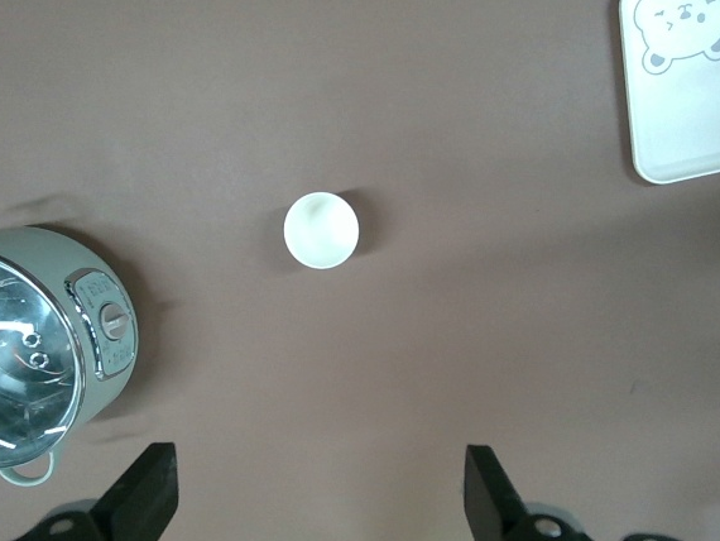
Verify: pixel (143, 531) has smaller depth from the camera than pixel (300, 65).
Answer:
Yes.
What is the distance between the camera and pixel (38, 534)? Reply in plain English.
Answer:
10.0 centimetres, roughly.
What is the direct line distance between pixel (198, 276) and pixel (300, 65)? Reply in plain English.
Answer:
Roughly 27.2 centimetres.
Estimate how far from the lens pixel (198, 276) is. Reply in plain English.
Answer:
Roughly 59.5 centimetres from the viewpoint.
